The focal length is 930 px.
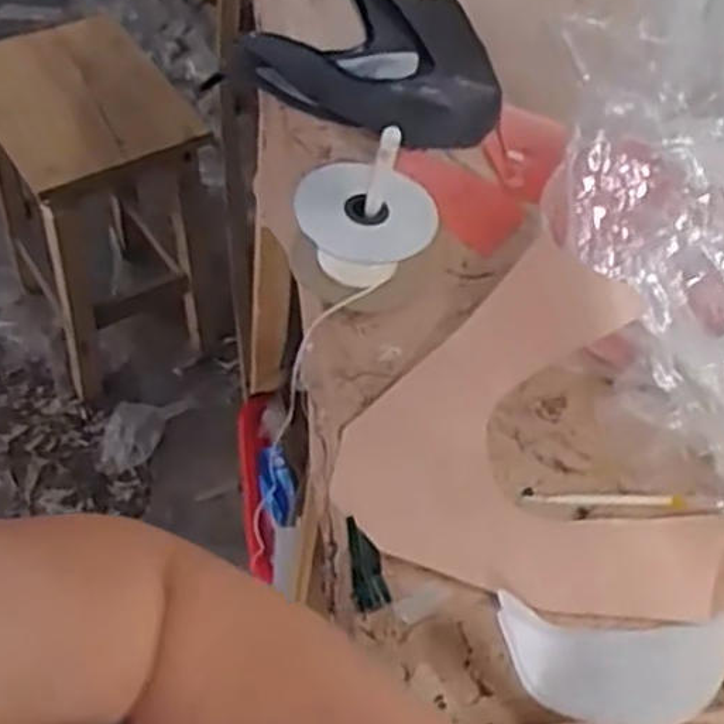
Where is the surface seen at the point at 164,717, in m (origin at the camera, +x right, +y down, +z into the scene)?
(-0.083, 0.150, 0.387)

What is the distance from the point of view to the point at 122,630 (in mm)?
356

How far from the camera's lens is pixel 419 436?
551 mm

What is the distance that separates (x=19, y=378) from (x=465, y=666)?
1.112 meters

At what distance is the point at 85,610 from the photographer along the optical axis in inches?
13.54

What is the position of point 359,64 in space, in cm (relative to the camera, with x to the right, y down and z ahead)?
(-0.2, -23.9, 75.4)

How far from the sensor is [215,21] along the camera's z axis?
1.894m

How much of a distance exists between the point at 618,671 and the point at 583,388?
18.5 cm

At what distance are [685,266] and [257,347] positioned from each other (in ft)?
2.120

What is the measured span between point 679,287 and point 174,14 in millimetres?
1654

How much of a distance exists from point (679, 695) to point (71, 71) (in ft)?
3.440

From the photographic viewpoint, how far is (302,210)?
1.944 ft

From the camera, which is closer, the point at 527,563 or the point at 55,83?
the point at 527,563

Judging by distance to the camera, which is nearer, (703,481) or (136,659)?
(136,659)

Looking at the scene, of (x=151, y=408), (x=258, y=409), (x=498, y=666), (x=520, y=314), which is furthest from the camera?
(x=151, y=408)

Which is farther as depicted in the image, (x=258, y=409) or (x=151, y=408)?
(x=151, y=408)

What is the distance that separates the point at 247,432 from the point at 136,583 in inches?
30.78

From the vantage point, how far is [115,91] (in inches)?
49.51

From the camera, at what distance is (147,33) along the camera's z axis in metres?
1.916

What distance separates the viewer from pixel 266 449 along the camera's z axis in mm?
1116

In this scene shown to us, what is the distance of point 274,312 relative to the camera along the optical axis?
1.066 metres

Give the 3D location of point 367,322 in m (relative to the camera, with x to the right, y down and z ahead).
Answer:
(0.004, -0.026, 0.612)

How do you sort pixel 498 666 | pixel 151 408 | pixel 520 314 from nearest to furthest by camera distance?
pixel 498 666 < pixel 520 314 < pixel 151 408
